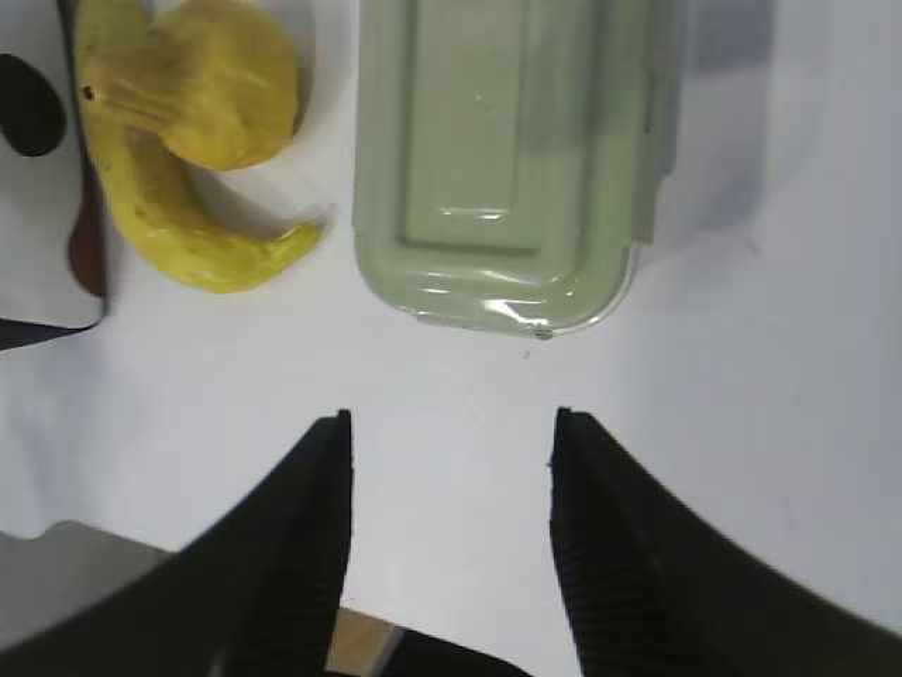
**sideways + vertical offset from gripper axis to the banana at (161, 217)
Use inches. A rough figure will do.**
5 in to the left; 1 in down.

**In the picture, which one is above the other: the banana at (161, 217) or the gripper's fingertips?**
The banana at (161, 217).

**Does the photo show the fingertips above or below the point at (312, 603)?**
Above.

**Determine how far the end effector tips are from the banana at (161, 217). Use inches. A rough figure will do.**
Around 10 in.

